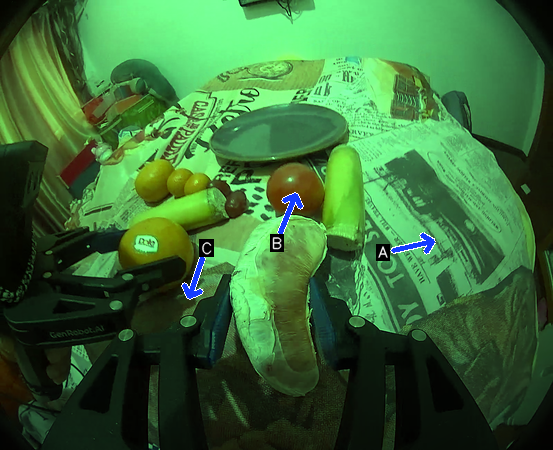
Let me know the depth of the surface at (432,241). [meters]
Close to 0.142m.
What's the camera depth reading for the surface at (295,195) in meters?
The surface at (295,195) sits about 0.165m away.
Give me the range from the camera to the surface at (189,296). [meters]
Looks like 0.156m.
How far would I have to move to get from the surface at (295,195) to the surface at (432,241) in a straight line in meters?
Straight line: 0.124m.
